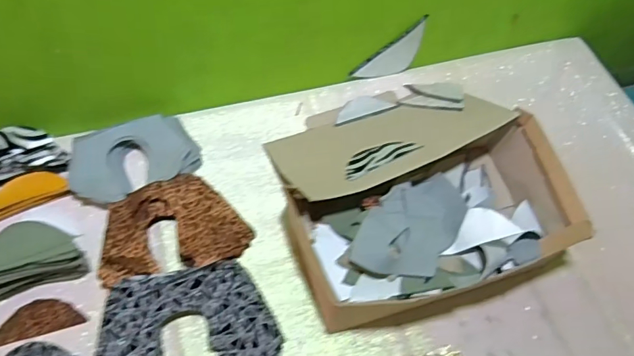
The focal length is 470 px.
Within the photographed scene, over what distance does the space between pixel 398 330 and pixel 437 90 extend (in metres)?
0.38

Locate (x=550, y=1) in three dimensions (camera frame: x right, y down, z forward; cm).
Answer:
(39.1, -29.6, 79.7)

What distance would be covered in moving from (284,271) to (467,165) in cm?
31.1

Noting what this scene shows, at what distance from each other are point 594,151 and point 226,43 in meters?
0.57

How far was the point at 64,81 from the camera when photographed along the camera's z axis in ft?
2.00

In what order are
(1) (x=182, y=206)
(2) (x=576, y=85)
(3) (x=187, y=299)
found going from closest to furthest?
(3) (x=187, y=299)
(1) (x=182, y=206)
(2) (x=576, y=85)

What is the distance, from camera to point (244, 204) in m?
0.65

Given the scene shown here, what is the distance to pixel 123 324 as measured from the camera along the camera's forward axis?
0.53 meters

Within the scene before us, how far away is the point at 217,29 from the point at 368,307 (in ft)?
1.35

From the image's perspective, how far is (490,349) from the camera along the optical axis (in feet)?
1.86

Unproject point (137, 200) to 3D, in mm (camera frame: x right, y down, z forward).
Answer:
(-235, 29, 608)

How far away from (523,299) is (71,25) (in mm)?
657

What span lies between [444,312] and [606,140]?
1.283 feet

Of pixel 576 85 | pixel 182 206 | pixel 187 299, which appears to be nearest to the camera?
pixel 187 299

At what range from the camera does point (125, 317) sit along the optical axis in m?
0.53

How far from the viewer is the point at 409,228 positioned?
1.973 ft

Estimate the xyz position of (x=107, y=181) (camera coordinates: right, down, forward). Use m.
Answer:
(-0.284, 0.005, 0.630)

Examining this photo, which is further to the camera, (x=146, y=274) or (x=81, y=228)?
(x=81, y=228)

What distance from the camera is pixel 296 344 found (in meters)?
0.56

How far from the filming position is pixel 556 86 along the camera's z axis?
79.8 cm

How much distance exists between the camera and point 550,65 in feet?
2.70

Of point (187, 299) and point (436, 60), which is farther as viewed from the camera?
point (436, 60)

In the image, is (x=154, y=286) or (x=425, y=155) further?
(x=425, y=155)
